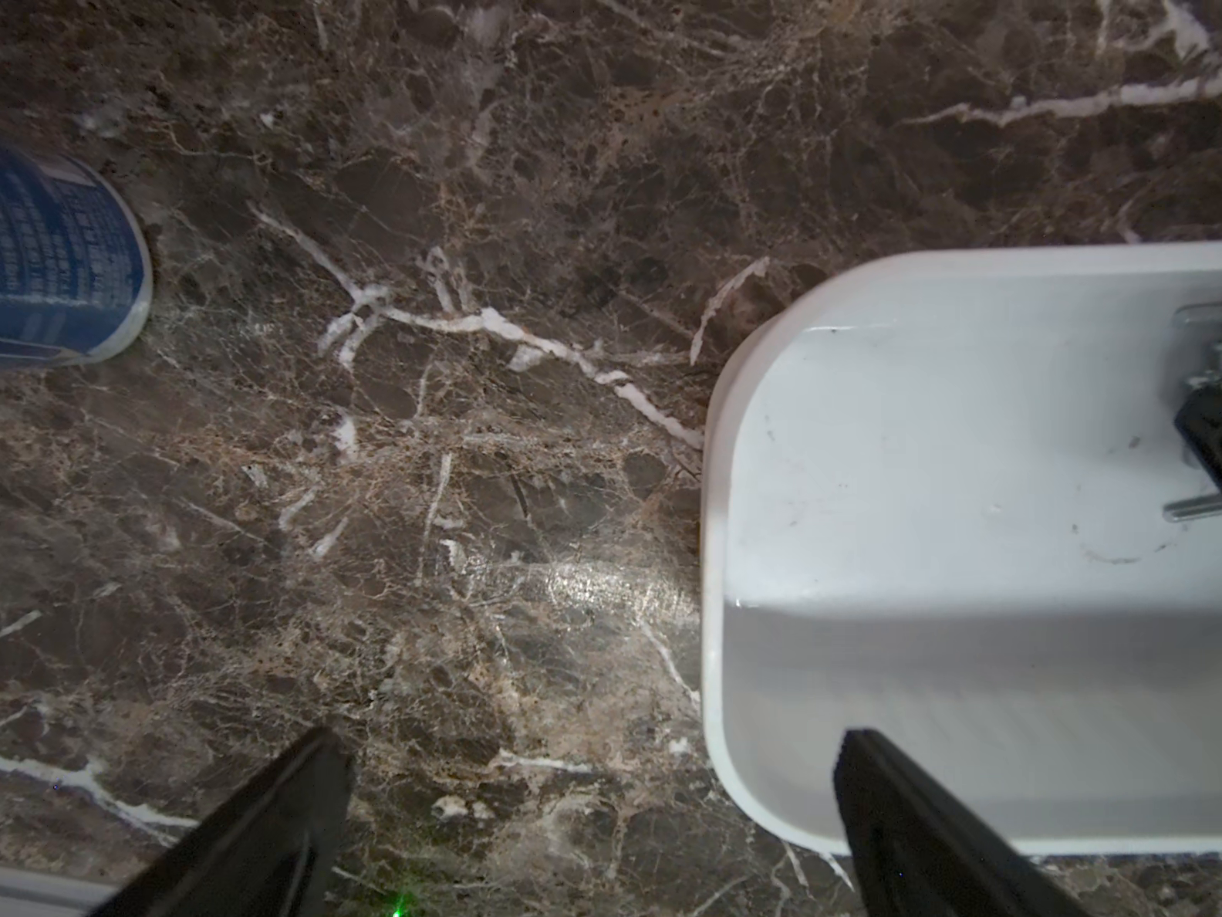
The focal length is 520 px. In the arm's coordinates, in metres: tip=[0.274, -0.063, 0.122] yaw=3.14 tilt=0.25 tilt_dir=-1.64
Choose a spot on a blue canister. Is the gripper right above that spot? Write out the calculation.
Blue canister: pixel (10, 262)
Spot straight below the gripper: (589, 533)
Error right in the image ~ -0.153 m
Error up in the image ~ 0.090 m
Image right, in the arm's axes = (cos(yaw), sin(yaw)) = (cos(3.14), sin(3.14)) = (-1.000, 0.002)
Image up, in the arm's axes = (-sin(yaw), cos(yaw)) = (-0.002, -1.000)
Move = error right * image right + error up * image up = -0.153 * (-1.000, 0.002) + 0.090 * (-0.002, -1.000) = (0.153, -0.090) m
New position = tip + move = (0.274, -0.063) + (0.153, -0.090) = (0.427, -0.153) m
Distance to move = sqrt(0.153**2 + (-0.090)**2) = 0.178 m
Lined up (within 0.02 m)? 0.178 >= 0.02, so no
